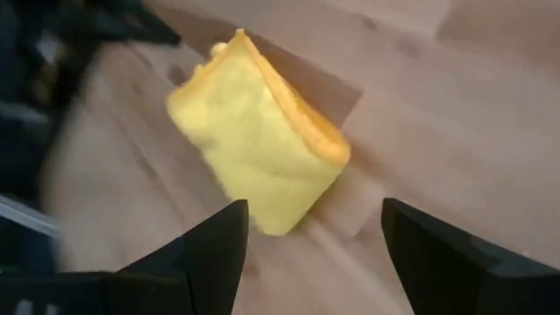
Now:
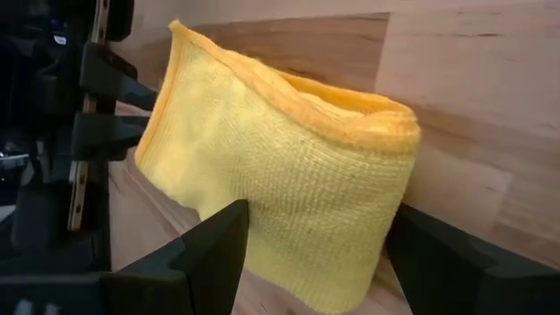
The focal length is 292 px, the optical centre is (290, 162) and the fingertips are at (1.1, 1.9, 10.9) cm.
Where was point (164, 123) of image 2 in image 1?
[202, 85]
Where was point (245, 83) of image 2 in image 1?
[272, 93]
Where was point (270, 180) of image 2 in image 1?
[268, 153]
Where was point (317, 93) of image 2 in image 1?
[310, 115]
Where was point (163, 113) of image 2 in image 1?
[204, 78]
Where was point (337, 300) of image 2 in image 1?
[275, 226]
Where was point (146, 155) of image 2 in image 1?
[179, 99]
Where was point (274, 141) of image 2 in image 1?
[280, 135]
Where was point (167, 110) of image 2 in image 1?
[207, 78]
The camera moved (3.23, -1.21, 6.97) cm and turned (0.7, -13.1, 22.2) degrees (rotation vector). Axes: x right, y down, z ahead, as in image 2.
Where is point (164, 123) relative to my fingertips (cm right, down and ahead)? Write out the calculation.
Match in image 1: (202, 85)
Lens distortion: small
Without the rotation = (202, 85) rotated by (-0.7, 13.1, -22.2) degrees = (249, 117)
Parallax in x = 249 − 164 = 85 px
Pixels from centre = 249 − 290 = -41 px
Depth = (focal length × move right − pixels from centre × move ahead) / parallax = (292 × 3.23 − (-41) × 6.97) / 85 = (943.16 − (-285.77)) / 85 = 1228.93 / 85 = 14.5 cm
Right of the camera = (x − centre x) × depth / focal length = (164 − 290) × 14.5 / 292 = -6.3 cm
Down from the camera = (y − centre y) × depth / focal length = (123 − 162) × 14.5 / 292 = -1.9 cm
From the fingertips = (right, down, depth) − fingertips = (-6.3, -1.9, 14.5) − (1.1, 1.9, 10.9) = (-7.4, -3.8, 3.6) cm
Between the fingers? no
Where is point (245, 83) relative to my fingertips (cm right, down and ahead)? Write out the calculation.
Match in image 1: (272, 93)
Lens distortion: small
Without the rotation = (272, 93) rotated by (-0.7, 13.1, -22.2) degrees = (313, 96)
Parallax in x = 313 − 245 = 68 px
Pixels from centre = 313 − 290 = 23 px
Depth = (focal length × move right − pixels from centre × move ahead) / parallax = (292 × 3.23 − 23 × 6.97) / 68 = (943.16 − 160.31) / 68 = 782.85 / 68 = 11.5 cm
Right of the camera = (x − centre x) × depth / focal length = (245 − 290) × 11.5 / 292 = -1.8 cm
Down from the camera = (y − centre y) × depth / focal length = (83 − 162) × 11.5 / 292 = -3.1 cm
From the fingertips = (right, down, depth) − fingertips = (-1.8, -3.1, 11.5) − (1.1, 1.9, 10.9) = (-2.9, -5.0, 0.6) cm
Between the fingers? no
